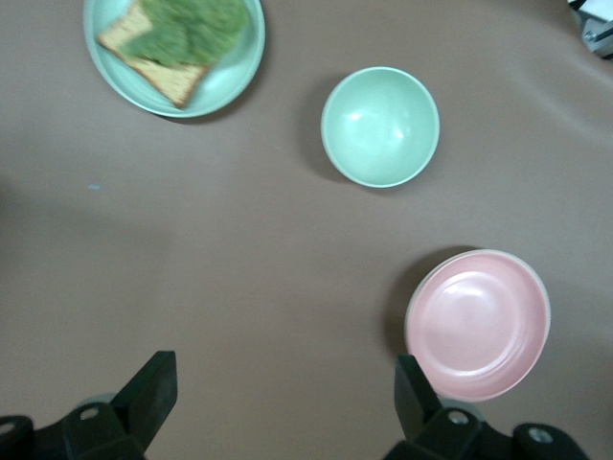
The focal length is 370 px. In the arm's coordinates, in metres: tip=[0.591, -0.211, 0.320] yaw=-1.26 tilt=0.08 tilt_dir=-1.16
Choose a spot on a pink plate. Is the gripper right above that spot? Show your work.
Pink plate: pixel (480, 313)
Where the gripper would land: (283, 262)
Error right in the image ≈ 0.265 m
Error up in the image ≈ -0.076 m
Image right, in the arm's axes = (cos(yaw), sin(yaw)) = (cos(-1.26), sin(-1.26)) = (0.306, -0.952)
Image up, in the arm's axes = (-sin(yaw), cos(yaw)) = (0.952, 0.306)
Move = error right × image right + error up × image up = 0.265 × (0.306, -0.952) + (-0.076) × (0.952, 0.306) = (0.009, -0.276) m
New position = tip + move = (0.591, -0.211) + (0.009, -0.276) = (0.600, -0.487) m
Distance to move = √(0.009² + (-0.276)²) = 0.276 m
Lined up (within 0.02 m)? 0.276 ≥ 0.02, so no
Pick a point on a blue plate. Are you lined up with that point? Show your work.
Blue plate: pixel (228, 79)
Where the gripper would land: (283, 262)
Error right in the image ≈ -0.061 m
Error up in the image ≈ 0.228 m
Image right, in the arm's axes = (cos(yaw), sin(yaw)) = (cos(-1.26), sin(-1.26)) = (0.306, -0.952)
Image up, in the arm's axes = (-sin(yaw), cos(yaw)) = (0.952, 0.306)
Move = error right × image right + error up × image up = -0.061 × (0.306, -0.952) + 0.228 × (0.952, 0.306) = (0.198, 0.128) m
New position = tip + move = (0.591, -0.211) + (0.198, 0.128) = (0.789, -0.083) m
Distance to move = √(0.198² + 0.128²) = 0.236 m
Lined up (within 0.02 m)? 0.236 ≥ 0.02, so no
